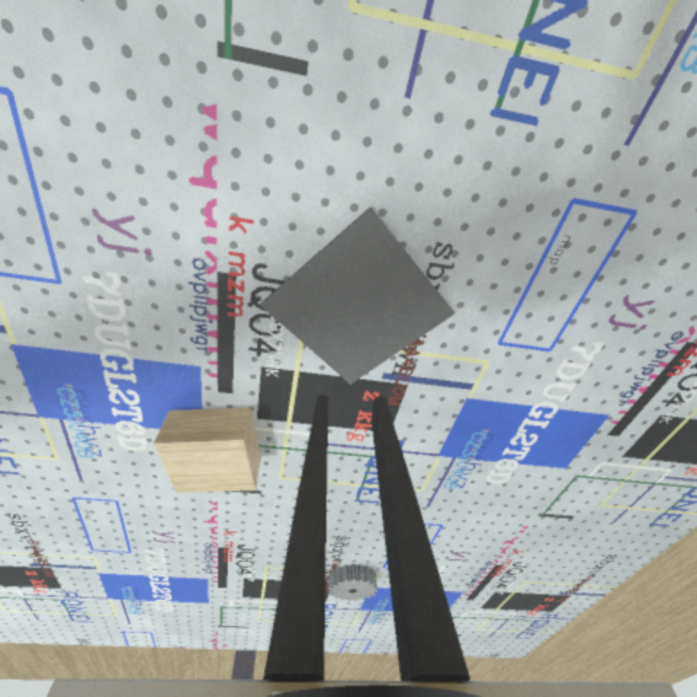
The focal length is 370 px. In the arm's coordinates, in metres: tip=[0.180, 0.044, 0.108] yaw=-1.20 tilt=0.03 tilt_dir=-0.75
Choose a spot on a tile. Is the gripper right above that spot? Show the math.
Tile: pixel (359, 299)
Going straight down, the gripper lands at: (341, 304)
Offset right in the image ≈ 0.011 m
Offset up in the image ≈ 0.003 m
Image right, in the arm's axes = (cos(yaw), sin(yaw)) = (cos(-1.20), sin(-1.20)) = (0.362, -0.932)
Image up, in the arm's axes = (-sin(yaw), cos(yaw)) = (0.932, 0.362)
Move = offset right × image right + offset up × image up = 0.011 × (0.362, -0.932) + 0.003 × (0.932, 0.362) = (0.007, -0.009) m
New position = tip + move = (0.180, 0.044) + (0.007, -0.009) = (0.187, 0.035) m
Distance to move = √(0.007² + (-0.009)²) = 0.011 m
Lined up (within 0.02 m)? 0.011 < 0.02, so yes
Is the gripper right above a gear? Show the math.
Gear: pixel (352, 583)
Going straight down, the gripper lands at: (341, 304)
Offset right in the image ≈ 0.025 m
Offset up in the image ≈ -0.334 m
Image right, in the arm's axes = (cos(yaw), sin(yaw)) = (cos(-1.20), sin(-1.20)) = (0.362, -0.932)
Image up, in the arm's axes = (-sin(yaw), cos(yaw)) = (0.932, 0.362)
Move = offset right × image right + offset up × image up = 0.025 × (0.362, -0.932) + (-0.334) × (0.932, 0.362) = (-0.302, -0.144) m
New position = tip + move = (0.180, 0.044) + (-0.302, -0.144) = (-0.122, -0.100) m
Distance to move = √((-0.302)² + (-0.144)²) = 0.335 m
Lined up (within 0.02 m)? 0.335 ≥ 0.02, so no
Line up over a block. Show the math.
Block: pixel (209, 449)
Going straight down, the gripper lands at: (341, 304)
Offset right in the image ≈ -0.087 m
Offset up in the image ≈ -0.097 m
Image right, in the arm's axes = (cos(yaw), sin(yaw)) = (cos(-1.20), sin(-1.20)) = (0.362, -0.932)
Image up, in the arm's axes = (-sin(yaw), cos(yaw)) = (0.932, 0.362)
Move = offset right × image right + offset up × image up = -0.087 × (0.362, -0.932) + (-0.097) × (0.932, 0.362) = (-0.122, 0.046) m
New position = tip + move = (0.180, 0.044) + (-0.122, 0.046) = (0.058, 0.090) m
Distance to move = √((-0.122)² + 0.046²) = 0.130 m
Lined up before moving (within 0.02 m)? 0.130 ≥ 0.02, so no
